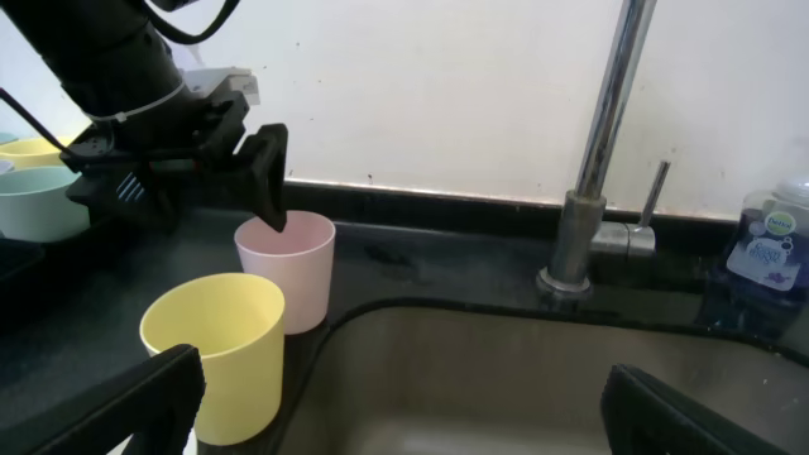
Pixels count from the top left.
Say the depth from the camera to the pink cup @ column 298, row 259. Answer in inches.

12.1 inches

